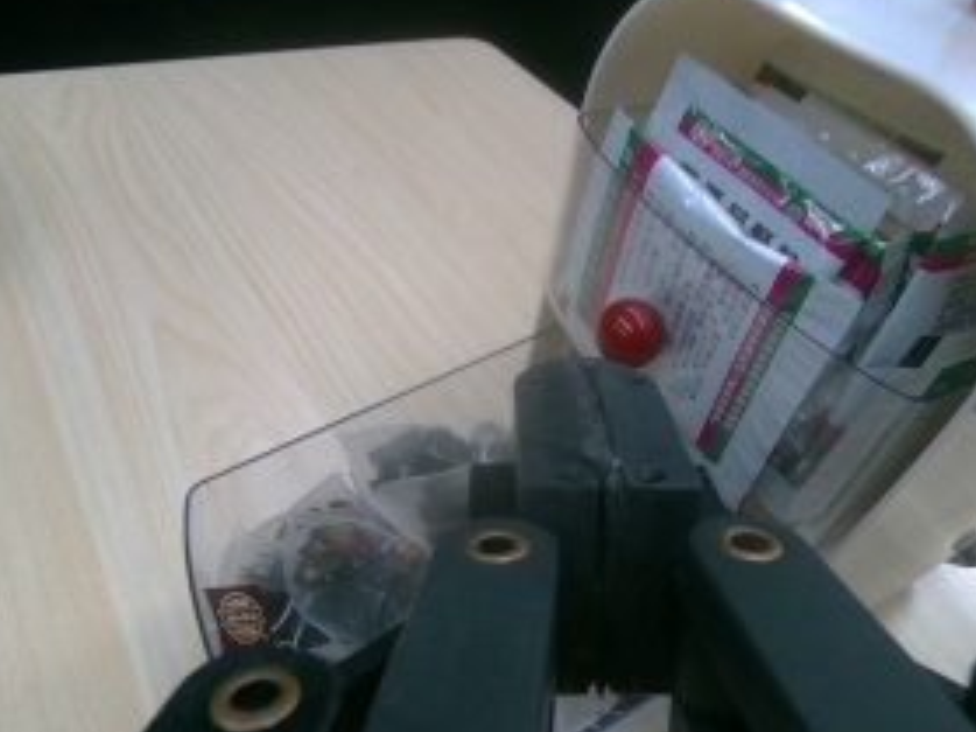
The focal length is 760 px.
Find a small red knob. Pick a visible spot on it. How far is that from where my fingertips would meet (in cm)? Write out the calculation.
Where the fingertips would meet: at (566, 412), depth ≈ 11.2 cm
Small red knob: at (627, 327), depth ≈ 18.4 cm
Ahead = object depth - fingertip depth = 18.4 - 11.2 = 7.2 cm
Right of the fingertips ≈ 2.1 cm
Down from the fingertips ≈ -1.6 cm
Straight-line distance = sqrt(ahead^2 + right^2 + down^2) = sqrt(7.2^2 + 2.1^2 + (-1.6)^2) = 7.7 cm
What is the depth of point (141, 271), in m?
0.383
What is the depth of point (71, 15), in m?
0.594
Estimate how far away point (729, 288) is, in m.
0.168
